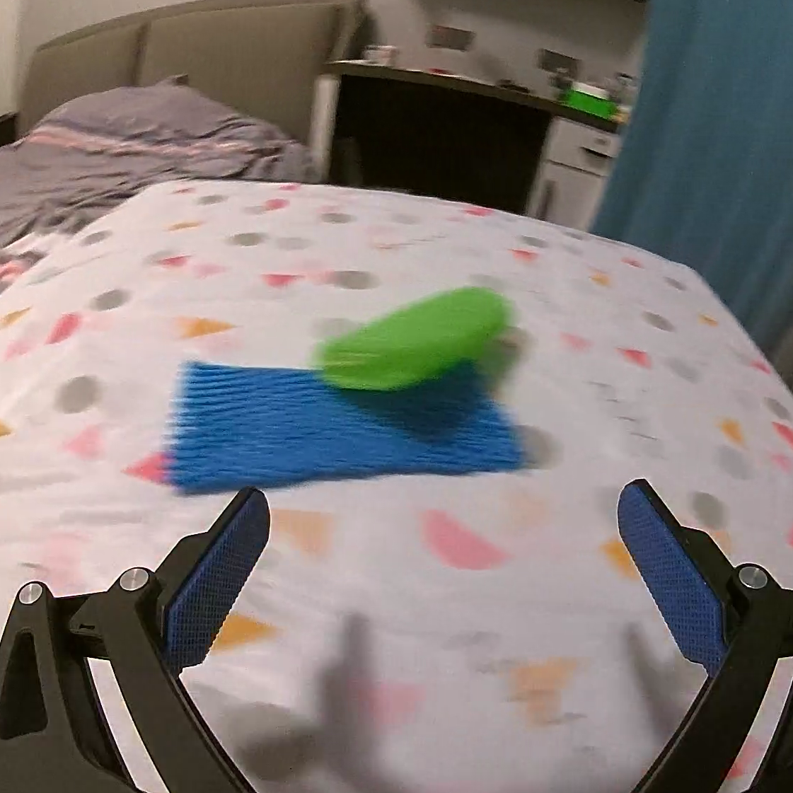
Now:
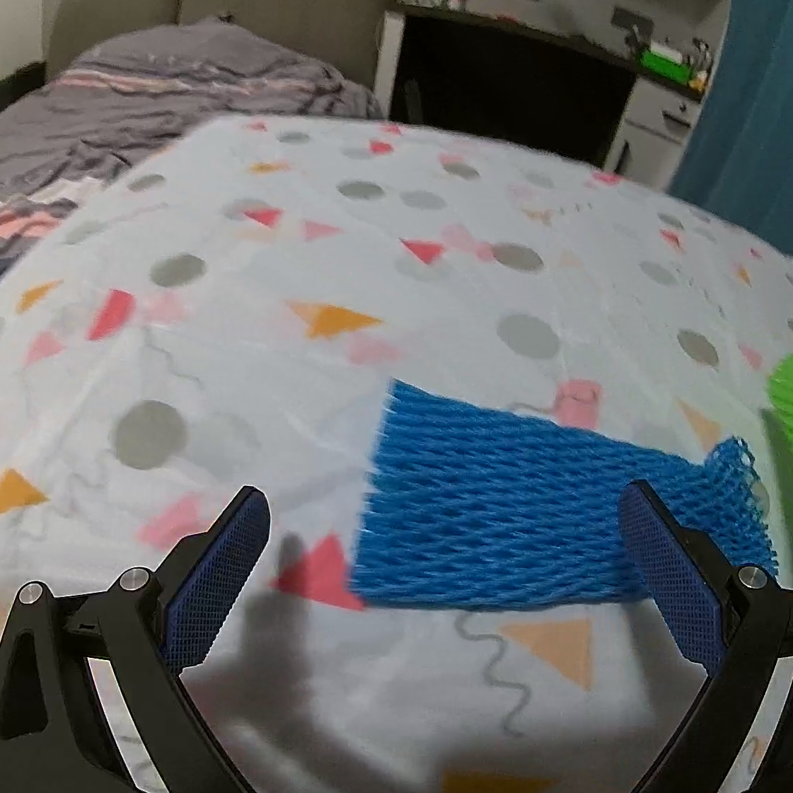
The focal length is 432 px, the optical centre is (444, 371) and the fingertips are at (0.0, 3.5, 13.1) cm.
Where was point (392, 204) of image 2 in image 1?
[269, 247]
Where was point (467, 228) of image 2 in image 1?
[323, 261]
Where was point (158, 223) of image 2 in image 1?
[102, 267]
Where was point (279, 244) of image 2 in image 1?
[182, 279]
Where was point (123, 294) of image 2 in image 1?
[73, 315]
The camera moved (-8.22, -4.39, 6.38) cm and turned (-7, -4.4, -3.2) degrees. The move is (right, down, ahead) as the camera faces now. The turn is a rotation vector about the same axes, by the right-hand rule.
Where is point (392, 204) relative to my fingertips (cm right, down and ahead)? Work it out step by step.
Same point in image 1: (269, 247)
Lens distortion: too large to triangulate
Estimated depth ~ 27.0 cm
Right of the camera ~ -3.5 cm
Down from the camera ~ -11.1 cm
From the fingertips = (right, down, depth) - fingertips = (-3.5, -11.1, 27.0) - (0.0, 3.5, 13.1) = (-3.5, -14.6, 13.9) cm
Is that point where the fingertips would close? no
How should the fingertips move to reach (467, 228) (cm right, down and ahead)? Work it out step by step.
Same point in image 1: (323, 261)
Lens distortion: too large to triangulate
Estimated depth ~ 26.5 cm
Right of the camera ~ 1.4 cm
Down from the camera ~ -9.2 cm
From the fingertips = (right, down, depth) - fingertips = (1.4, -9.2, 26.5) - (0.0, 3.5, 13.1) = (1.4, -12.7, 13.4) cm
Is that point where the fingertips would close? no
